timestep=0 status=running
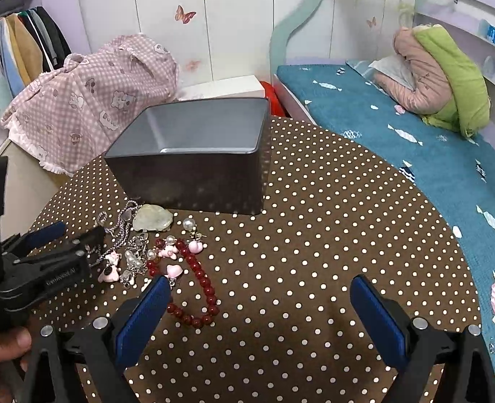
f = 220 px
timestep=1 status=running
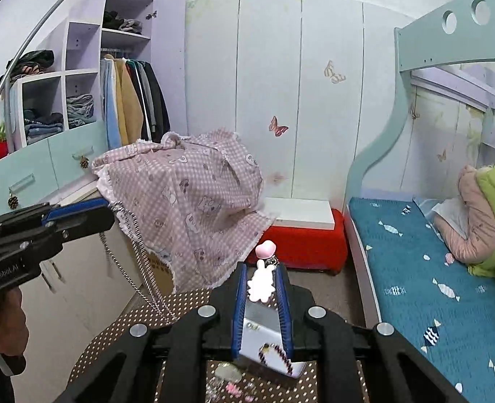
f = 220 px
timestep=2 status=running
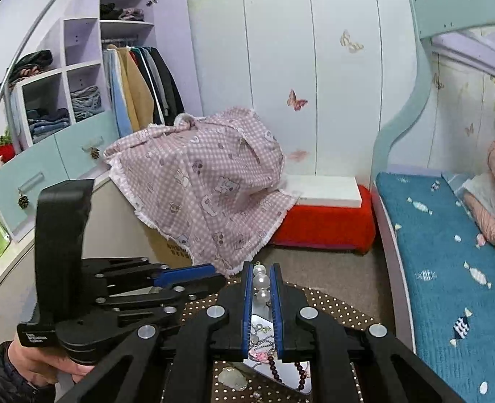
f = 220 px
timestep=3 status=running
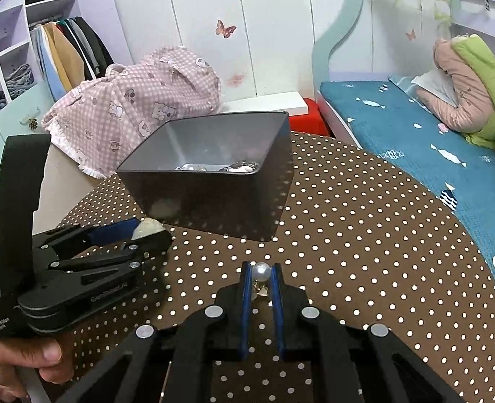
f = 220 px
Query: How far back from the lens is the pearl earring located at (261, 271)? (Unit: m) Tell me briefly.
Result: Its depth is about 0.120 m.
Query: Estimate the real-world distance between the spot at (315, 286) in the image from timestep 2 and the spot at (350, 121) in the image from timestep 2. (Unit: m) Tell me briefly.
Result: About 0.994 m apart.
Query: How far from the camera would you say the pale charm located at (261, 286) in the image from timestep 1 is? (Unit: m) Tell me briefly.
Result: 0.117 m.
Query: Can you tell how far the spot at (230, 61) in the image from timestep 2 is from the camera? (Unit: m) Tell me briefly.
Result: 1.205 m from the camera.
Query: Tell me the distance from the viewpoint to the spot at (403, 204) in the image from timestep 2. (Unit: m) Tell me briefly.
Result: I'd estimate 0.959 m.
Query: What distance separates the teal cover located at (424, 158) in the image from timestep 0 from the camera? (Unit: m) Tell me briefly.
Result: It's 0.640 m away.
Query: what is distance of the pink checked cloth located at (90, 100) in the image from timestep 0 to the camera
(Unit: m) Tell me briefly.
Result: 0.562 m from the camera.
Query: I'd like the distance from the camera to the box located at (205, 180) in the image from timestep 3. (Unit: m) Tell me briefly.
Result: Somewhere near 0.147 m.
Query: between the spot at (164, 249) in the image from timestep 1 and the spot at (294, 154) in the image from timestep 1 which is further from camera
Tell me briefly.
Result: Probably the spot at (294, 154) in the image from timestep 1.
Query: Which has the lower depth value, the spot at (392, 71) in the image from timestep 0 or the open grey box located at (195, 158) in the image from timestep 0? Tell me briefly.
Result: Pretty sure it's the open grey box located at (195, 158) in the image from timestep 0.
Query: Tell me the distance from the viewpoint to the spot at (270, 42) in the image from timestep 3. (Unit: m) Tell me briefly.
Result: The depth is 1.100 m.
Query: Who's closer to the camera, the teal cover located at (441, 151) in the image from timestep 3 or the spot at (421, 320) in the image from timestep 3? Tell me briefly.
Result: The spot at (421, 320) in the image from timestep 3, I think.
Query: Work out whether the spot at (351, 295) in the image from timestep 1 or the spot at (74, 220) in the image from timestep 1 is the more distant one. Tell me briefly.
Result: The spot at (351, 295) in the image from timestep 1 is further away.
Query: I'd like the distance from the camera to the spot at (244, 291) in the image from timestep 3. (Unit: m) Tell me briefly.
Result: Estimated at 0.089 m.
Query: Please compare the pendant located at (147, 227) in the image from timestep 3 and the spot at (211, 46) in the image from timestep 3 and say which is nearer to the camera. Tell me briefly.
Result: The pendant located at (147, 227) in the image from timestep 3 is closer to the camera.
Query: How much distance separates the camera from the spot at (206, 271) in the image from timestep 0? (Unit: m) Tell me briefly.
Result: The camera is 0.168 m from the spot at (206, 271) in the image from timestep 0.
